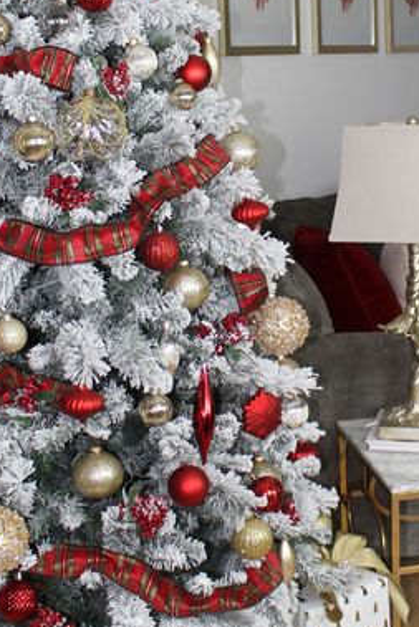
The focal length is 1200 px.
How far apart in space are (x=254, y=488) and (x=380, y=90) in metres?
2.91

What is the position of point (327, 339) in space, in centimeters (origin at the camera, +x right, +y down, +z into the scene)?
(30, 7, 305)

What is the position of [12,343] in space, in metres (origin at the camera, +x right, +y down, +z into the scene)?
(-0.33, 0.05, 2.06)

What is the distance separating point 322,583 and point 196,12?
1.13 m

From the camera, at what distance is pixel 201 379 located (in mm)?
2212

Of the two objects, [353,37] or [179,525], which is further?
[353,37]

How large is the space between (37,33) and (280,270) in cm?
65

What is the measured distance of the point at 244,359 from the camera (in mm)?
2326

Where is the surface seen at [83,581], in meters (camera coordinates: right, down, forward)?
(-0.22, 0.46, 2.14)

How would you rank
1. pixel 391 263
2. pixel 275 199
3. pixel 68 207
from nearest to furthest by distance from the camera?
pixel 68 207, pixel 391 263, pixel 275 199

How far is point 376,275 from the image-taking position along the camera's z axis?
3307mm

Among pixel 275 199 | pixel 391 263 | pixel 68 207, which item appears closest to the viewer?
pixel 68 207

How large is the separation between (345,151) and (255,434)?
75cm

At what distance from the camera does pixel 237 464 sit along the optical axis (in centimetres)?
226

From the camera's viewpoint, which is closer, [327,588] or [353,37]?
[327,588]

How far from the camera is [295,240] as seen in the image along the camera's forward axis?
136 inches

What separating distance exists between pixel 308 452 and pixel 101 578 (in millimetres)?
527

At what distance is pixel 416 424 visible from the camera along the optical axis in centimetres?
276

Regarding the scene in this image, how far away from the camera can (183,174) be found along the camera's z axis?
2159 mm

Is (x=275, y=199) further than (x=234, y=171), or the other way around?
(x=275, y=199)

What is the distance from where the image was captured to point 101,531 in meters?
2.19

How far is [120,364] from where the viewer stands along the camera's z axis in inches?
83.1

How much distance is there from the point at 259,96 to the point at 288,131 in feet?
0.71
